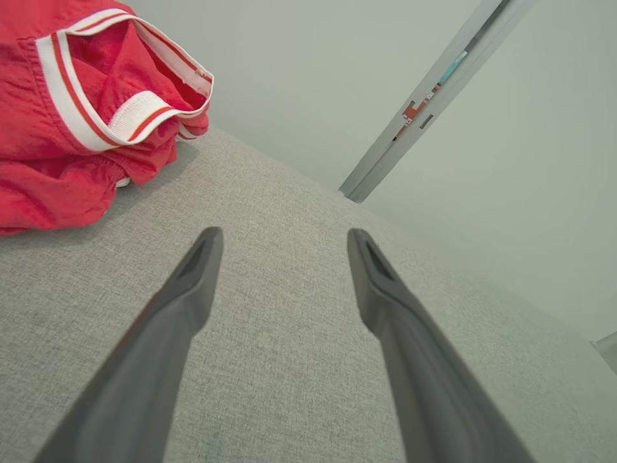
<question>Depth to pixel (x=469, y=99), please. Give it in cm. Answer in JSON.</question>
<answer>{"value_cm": 67.1}</answer>
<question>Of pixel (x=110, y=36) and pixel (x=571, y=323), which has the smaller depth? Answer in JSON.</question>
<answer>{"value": "pixel (x=110, y=36)"}</answer>
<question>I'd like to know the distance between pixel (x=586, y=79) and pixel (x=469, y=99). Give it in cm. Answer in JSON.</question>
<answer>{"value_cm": 22.1}</answer>
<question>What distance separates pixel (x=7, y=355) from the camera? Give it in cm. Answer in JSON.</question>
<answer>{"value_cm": 13.8}</answer>
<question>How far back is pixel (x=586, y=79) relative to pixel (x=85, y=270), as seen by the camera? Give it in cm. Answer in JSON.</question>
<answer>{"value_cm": 45.8}</answer>
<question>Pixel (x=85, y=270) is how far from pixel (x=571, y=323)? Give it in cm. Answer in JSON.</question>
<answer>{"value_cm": 132.0}</answer>
